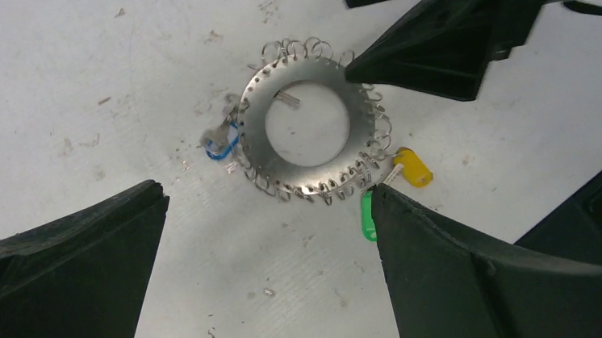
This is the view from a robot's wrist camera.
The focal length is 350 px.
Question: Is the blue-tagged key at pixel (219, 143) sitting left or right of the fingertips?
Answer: Left.

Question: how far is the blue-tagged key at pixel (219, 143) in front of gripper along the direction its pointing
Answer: 138 mm.

